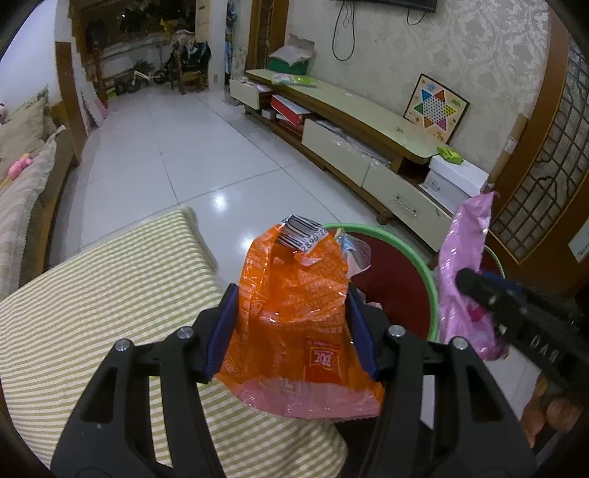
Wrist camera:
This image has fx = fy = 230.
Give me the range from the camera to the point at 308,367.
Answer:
About 9.5 cm.
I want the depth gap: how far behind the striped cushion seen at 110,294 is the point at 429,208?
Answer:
About 56.5 cm.
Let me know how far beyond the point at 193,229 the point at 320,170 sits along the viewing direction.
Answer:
About 92.6 cm.
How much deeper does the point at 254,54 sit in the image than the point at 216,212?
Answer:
About 81.7 cm.
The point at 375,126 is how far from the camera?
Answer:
About 85.4 cm.
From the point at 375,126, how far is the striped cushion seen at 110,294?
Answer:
About 102.1 cm.
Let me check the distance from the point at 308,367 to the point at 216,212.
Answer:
About 93.8 cm.
